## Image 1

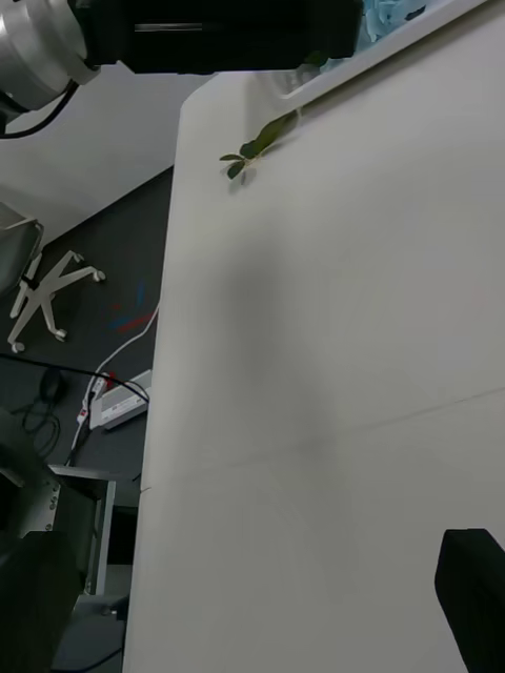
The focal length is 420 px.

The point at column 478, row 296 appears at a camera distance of 33 centimetres.
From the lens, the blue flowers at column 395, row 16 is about 53 centimetres away.
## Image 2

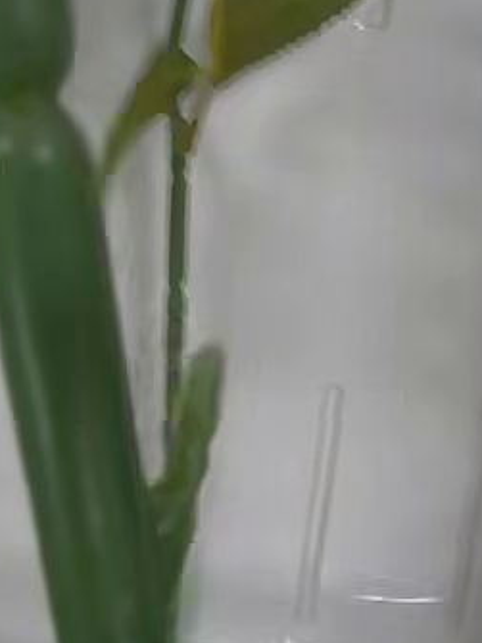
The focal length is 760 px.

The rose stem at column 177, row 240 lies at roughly 22 centimetres from the camera.
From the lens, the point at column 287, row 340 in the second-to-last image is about 41 centimetres away.
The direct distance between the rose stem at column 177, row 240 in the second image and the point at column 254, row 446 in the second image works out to 7 centimetres.
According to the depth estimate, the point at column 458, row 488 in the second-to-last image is 27 centimetres from the camera.
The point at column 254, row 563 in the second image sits 23 centimetres from the camera.
